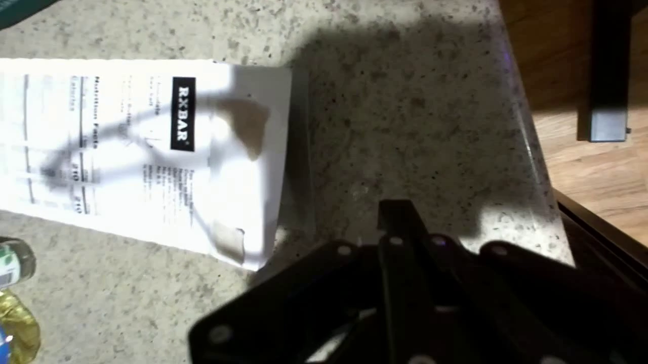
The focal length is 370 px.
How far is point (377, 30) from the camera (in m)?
0.243
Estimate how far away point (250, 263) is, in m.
0.215
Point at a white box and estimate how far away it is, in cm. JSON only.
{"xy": [152, 151], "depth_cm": 24.5}
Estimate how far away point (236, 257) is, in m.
0.219
